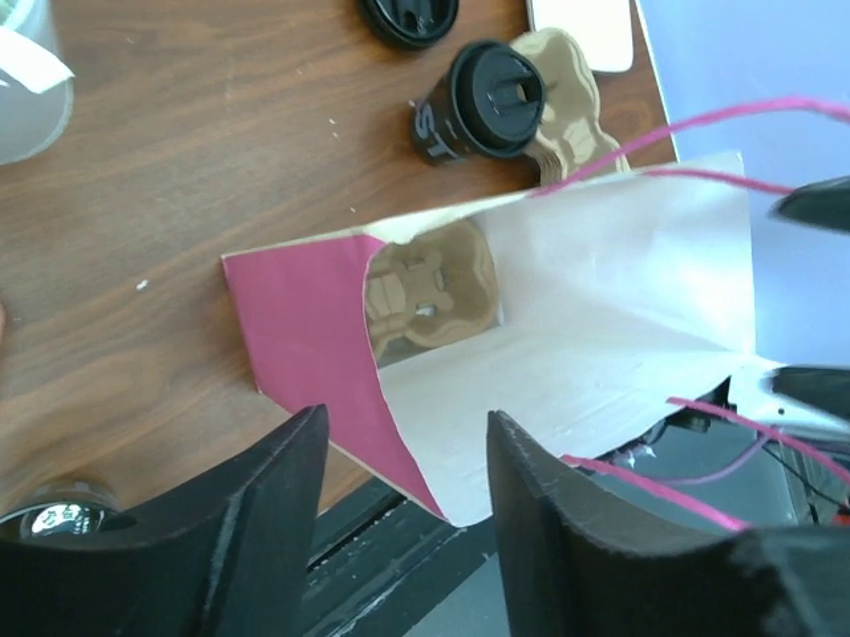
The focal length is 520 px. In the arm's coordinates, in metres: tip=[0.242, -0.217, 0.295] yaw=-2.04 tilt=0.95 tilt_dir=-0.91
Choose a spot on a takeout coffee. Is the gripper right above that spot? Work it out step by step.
Takeout coffee: pixel (486, 98)
Where the gripper would land: (224, 349)
Offset right in the image ≈ 0.166 m
Offset up in the image ≈ 0.190 m
Image right, in the arm's axes = (cos(yaw), sin(yaw)) = (cos(-2.04), sin(-2.04)) = (-0.452, -0.892)
Image up, in the arm's axes = (-sin(yaw), cos(yaw)) = (0.892, -0.452)
Move = offset right × image right + offset up × image up = 0.166 × (-0.452, -0.892) + 0.190 × (0.892, -0.452) = (0.094, -0.234) m
Goal = tip + move = (0.242, -0.217) + (0.094, -0.234) = (0.336, -0.451) m
Length of the move = √(0.094² + (-0.234)²) = 0.252 m
Lined up (within 0.02 m)? 0.252 ≥ 0.02, so no
